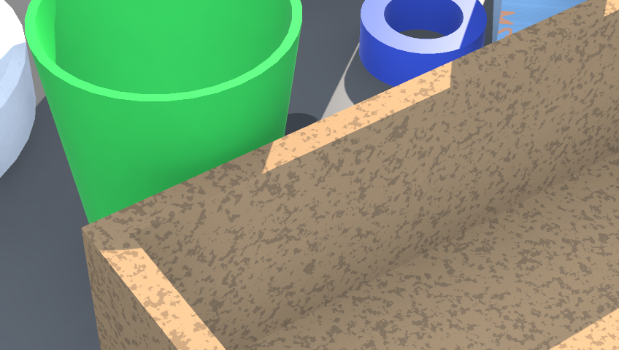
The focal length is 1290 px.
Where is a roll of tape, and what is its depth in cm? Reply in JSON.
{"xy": [414, 55], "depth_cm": 50.1}
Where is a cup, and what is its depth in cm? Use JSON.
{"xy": [161, 58], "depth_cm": 43.1}
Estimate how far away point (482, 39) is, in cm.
51.3
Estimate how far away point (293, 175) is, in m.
0.376
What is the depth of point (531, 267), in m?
0.439
